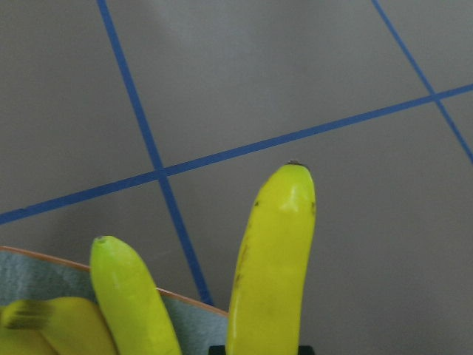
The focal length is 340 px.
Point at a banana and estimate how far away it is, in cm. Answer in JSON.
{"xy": [275, 248], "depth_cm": 15.6}
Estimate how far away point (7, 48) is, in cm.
37.9
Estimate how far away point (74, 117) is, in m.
0.369
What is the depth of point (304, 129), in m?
0.426
